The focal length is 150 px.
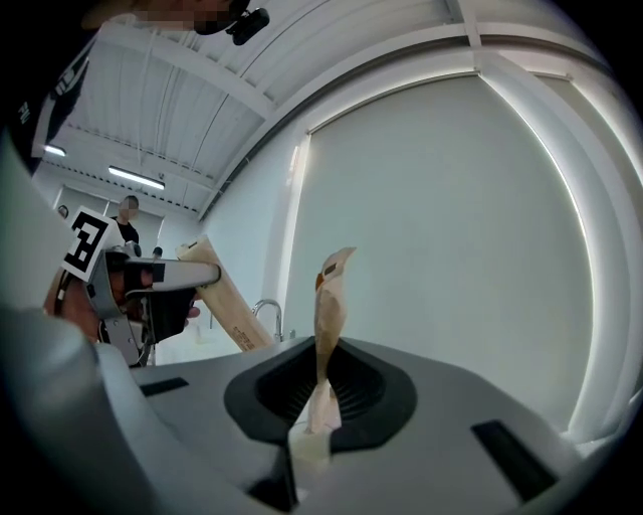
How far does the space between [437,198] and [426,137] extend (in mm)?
386

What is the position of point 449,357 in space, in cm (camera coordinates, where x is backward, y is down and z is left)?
(-38.5, 35.1, -44.8)

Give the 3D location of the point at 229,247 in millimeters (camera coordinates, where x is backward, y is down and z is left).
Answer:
(-1463, -112, 993)

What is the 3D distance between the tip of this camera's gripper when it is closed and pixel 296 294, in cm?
81.6

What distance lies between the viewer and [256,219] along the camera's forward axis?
1.152m

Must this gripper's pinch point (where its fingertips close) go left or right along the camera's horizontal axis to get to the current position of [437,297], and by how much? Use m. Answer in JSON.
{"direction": "right", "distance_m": 0.423}

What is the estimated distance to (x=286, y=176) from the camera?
1018mm

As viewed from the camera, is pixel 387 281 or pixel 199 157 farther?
pixel 199 157

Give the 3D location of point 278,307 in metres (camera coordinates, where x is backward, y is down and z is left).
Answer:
(-0.600, 0.202, 0.183)

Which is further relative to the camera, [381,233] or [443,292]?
[381,233]

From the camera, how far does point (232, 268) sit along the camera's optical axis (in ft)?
4.233

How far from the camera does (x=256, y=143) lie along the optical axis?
1.468 meters

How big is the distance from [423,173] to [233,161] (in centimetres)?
221.1

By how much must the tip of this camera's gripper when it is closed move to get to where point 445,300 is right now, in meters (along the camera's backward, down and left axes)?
(-0.340, 0.096, -0.446)

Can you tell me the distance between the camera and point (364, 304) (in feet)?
2.080

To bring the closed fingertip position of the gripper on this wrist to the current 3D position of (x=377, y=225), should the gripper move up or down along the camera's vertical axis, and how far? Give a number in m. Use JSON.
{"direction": "up", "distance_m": 0.204}

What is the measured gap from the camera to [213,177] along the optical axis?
2132mm

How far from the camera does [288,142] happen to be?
1131mm

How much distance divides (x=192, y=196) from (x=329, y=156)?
11.358ft

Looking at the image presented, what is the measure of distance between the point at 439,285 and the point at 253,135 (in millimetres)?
2075

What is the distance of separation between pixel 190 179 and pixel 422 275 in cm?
323.5

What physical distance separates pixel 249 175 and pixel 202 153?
107.2 centimetres

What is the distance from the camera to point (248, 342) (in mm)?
176

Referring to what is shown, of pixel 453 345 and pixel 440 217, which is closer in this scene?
pixel 453 345

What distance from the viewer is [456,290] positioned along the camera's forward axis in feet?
1.407

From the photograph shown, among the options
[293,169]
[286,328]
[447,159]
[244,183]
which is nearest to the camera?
[447,159]

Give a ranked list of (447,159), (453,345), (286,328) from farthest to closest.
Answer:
(286,328) → (447,159) → (453,345)
